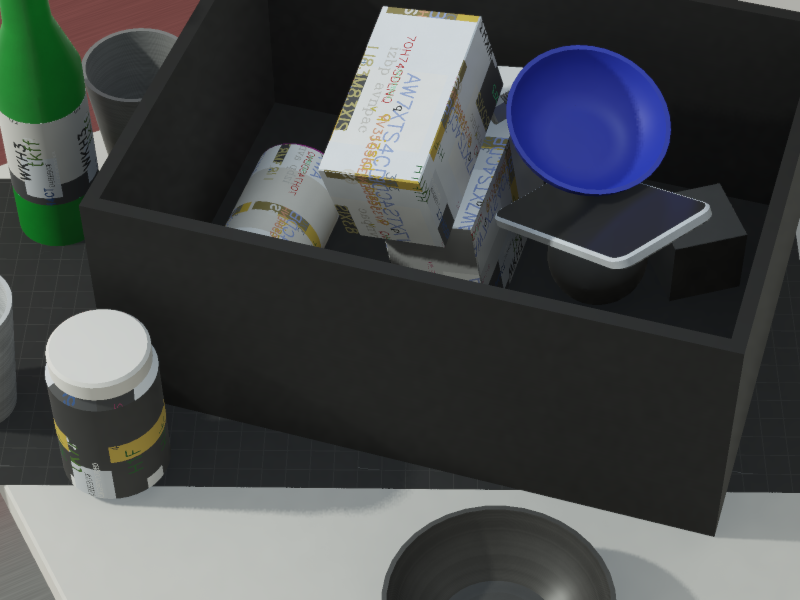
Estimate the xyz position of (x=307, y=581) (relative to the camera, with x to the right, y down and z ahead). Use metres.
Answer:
(-0.056, 0.170, 1.288)

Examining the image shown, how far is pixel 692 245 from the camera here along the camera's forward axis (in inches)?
55.13

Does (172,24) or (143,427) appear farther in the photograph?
(172,24)

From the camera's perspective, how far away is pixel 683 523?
4.285 feet

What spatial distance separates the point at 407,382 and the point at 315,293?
3.28 inches

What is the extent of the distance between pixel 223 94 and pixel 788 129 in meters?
0.384

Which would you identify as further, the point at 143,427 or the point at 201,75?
the point at 201,75

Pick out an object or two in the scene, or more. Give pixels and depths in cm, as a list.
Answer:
- phone [605, 222]: 131.0 cm
- bowl [587, 120]: 137.8 cm

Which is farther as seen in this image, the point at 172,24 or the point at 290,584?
the point at 172,24

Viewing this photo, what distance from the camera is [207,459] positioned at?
135.2 cm

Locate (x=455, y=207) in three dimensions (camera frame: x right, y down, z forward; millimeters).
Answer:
(35, -58, 1343)

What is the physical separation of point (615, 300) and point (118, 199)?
33.9 cm

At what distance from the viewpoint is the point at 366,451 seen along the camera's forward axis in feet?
4.439

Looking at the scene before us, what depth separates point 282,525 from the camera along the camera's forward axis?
1.317 meters

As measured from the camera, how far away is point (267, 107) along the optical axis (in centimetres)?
155.9

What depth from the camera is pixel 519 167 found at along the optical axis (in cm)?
142.7

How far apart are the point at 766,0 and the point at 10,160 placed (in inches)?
23.75

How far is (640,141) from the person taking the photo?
4.488 feet
